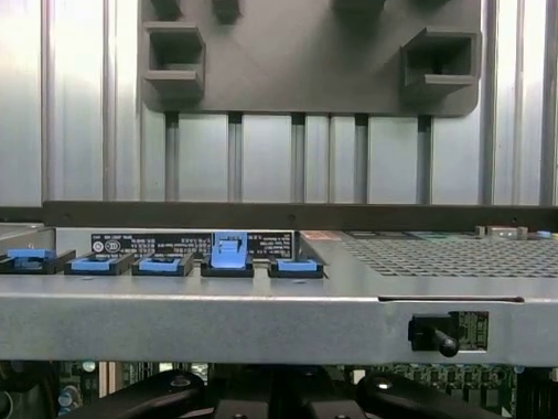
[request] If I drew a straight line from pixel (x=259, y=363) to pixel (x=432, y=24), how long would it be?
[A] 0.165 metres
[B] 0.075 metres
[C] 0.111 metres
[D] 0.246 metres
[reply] [D]
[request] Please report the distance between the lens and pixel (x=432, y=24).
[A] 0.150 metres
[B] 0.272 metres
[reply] [B]
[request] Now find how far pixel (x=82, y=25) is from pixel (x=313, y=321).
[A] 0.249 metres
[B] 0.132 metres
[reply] [A]
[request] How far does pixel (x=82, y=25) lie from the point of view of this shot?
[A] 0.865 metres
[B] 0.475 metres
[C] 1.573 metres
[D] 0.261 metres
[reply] [D]
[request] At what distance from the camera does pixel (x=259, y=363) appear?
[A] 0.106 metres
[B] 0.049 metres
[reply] [A]
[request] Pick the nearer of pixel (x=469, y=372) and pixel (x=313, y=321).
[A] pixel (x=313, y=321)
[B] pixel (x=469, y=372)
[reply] [A]
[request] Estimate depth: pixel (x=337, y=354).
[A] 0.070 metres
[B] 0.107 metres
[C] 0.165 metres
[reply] [B]
